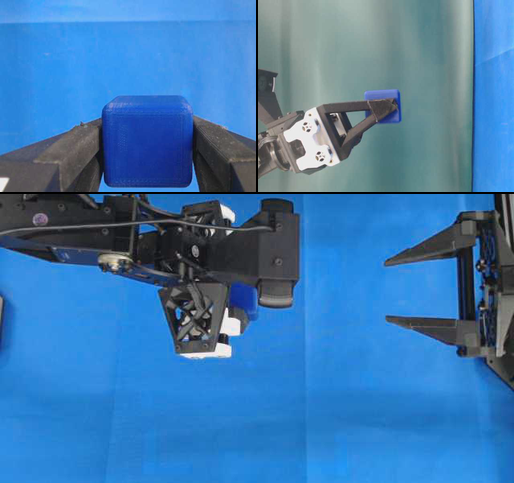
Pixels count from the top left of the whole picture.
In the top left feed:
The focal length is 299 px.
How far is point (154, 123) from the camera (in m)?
0.14
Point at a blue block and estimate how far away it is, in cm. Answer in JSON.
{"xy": [147, 141], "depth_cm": 13.6}
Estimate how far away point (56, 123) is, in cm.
37.4
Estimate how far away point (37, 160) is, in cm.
9.6
